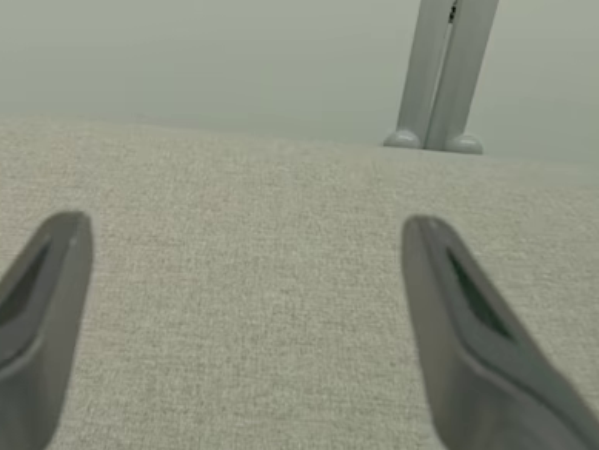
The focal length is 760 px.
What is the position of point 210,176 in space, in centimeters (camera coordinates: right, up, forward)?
(-4.9, 2.7, 41.3)

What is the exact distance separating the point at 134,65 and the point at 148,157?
14.13 inches

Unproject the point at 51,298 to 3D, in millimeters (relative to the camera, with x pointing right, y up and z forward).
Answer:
(-29, -9, 87)

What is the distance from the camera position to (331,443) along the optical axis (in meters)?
0.262

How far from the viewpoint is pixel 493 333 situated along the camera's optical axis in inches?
3.45

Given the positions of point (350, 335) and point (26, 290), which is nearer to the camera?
point (26, 290)

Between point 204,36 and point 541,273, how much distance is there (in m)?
0.483

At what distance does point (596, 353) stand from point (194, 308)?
164mm

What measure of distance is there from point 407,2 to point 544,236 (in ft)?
1.360

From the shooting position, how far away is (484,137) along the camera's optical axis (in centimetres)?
82.5

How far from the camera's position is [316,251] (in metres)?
0.356

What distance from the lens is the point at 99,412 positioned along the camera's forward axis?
26.0 cm

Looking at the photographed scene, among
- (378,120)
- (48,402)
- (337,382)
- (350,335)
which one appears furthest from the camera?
(378,120)

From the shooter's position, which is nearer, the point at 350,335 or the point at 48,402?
the point at 48,402

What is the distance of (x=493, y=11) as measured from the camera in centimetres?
75.3

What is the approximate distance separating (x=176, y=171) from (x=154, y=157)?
2.4 cm

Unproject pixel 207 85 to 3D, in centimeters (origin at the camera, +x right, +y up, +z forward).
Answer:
(-9.6, 14.6, 77.2)

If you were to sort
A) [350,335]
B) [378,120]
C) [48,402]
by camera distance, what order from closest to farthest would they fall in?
[48,402], [350,335], [378,120]

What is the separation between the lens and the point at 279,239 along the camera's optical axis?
1.186ft

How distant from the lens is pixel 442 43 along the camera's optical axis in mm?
768

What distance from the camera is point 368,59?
0.771 metres

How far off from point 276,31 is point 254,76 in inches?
2.04

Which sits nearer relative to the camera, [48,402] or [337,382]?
[48,402]
